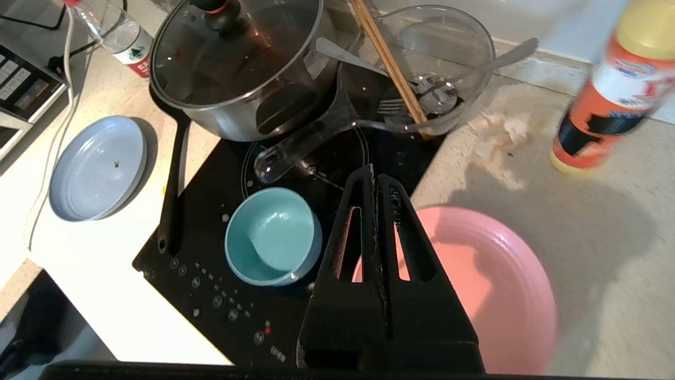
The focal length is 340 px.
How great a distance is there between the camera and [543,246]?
1.179 ft

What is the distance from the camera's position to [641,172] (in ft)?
1.192

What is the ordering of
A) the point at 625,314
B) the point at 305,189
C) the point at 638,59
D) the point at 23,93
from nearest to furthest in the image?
the point at 638,59, the point at 625,314, the point at 305,189, the point at 23,93

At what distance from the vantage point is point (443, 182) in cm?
40.9

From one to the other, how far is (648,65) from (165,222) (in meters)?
0.529

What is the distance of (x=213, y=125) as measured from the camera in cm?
41.9

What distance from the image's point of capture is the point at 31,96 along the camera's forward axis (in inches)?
24.85

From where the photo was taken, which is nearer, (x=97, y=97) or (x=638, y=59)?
(x=638, y=59)

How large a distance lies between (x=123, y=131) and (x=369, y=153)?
0.420 m

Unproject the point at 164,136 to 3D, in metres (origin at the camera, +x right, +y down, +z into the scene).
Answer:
(-0.282, -0.099, 0.561)

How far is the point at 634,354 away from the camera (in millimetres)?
309

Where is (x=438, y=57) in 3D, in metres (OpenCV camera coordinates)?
(0.131, -0.180, 0.442)

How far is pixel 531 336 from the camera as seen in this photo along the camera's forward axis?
0.326 m

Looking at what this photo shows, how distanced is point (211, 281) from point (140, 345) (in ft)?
0.419

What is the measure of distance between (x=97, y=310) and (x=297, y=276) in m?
0.315

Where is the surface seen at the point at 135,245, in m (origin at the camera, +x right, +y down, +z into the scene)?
(-0.295, 0.071, 0.504)

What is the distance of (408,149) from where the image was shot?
17.16 inches

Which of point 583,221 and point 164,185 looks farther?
point 164,185

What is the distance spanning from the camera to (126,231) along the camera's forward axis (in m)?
0.517

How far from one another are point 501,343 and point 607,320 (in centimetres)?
10.0

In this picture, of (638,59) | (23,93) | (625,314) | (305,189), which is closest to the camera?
(638,59)

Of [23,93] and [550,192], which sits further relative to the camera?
[23,93]

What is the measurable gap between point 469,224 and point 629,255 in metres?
0.152
